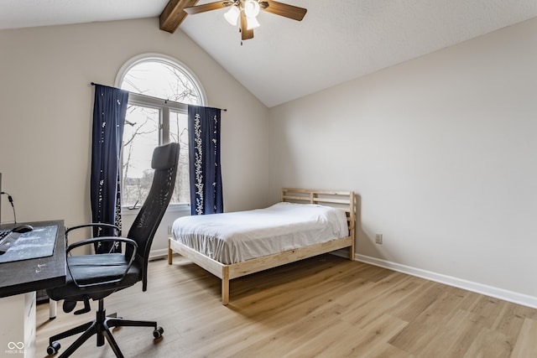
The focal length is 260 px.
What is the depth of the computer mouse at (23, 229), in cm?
185.4
